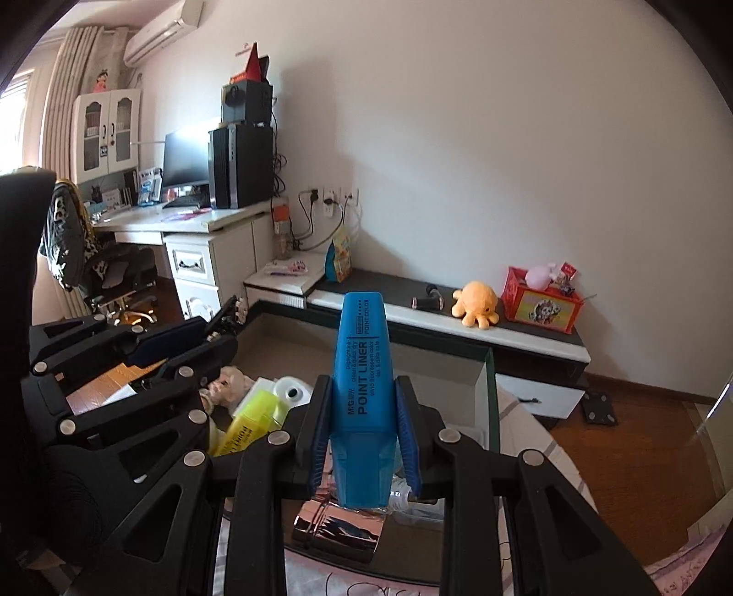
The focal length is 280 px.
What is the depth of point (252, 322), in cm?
32.5
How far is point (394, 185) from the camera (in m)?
1.16
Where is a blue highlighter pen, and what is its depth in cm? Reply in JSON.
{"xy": [362, 406], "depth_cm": 10.2}
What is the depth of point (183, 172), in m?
1.23
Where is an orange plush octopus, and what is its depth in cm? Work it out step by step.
Position in the image: (477, 303)
Endpoints: (474, 323), (478, 281)
Size in pixels = sqrt((478 - 474)^2 + (323 - 281)^2) = 42 px
Real size: about 15.8 cm
Depth = focal length * real size / size in pixels = 280 * 15.8 / 42 = 105.3 cm
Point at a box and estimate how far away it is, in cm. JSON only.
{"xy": [548, 309], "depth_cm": 98.0}
